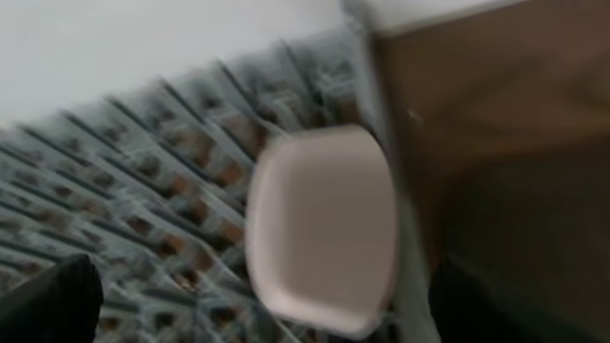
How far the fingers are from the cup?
That's about 10.6 cm.
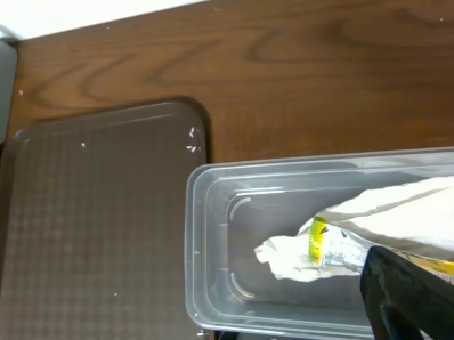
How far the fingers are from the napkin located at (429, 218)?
That's about 31.6 cm.
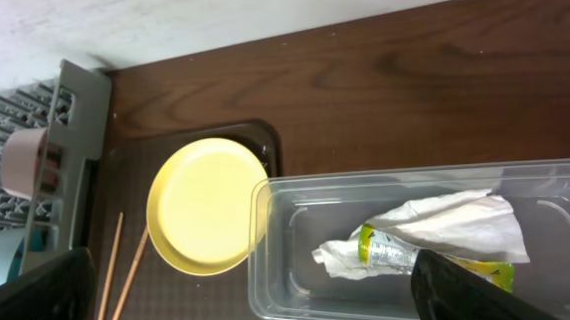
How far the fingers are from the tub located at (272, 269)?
That's about 24.3 cm.
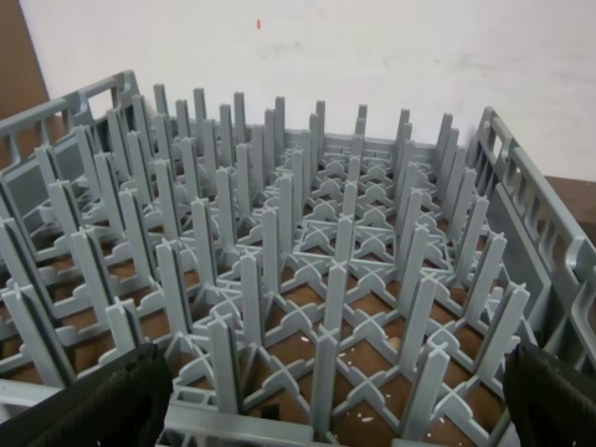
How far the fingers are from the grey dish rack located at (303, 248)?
That's about 28.1 cm.
